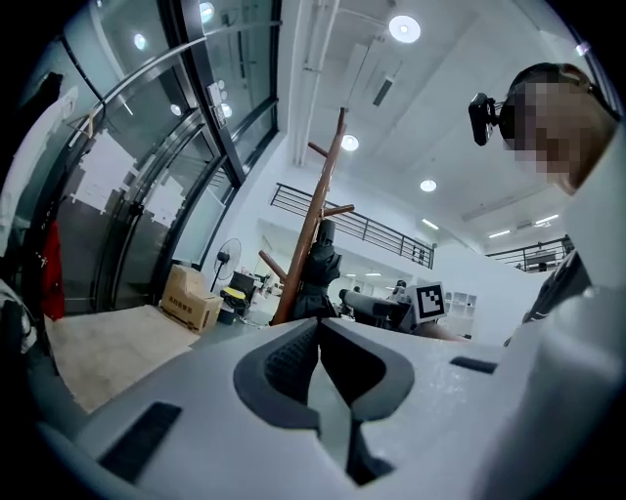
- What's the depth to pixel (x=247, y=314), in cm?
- 281.6 centimetres.
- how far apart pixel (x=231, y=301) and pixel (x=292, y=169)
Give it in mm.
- 4168 millimetres.
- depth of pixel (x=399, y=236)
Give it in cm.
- 464.6 centimetres.
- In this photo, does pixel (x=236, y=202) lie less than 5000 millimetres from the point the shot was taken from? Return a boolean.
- True
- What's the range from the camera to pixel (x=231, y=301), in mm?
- 2047 millimetres.
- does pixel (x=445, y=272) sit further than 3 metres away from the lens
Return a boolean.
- True
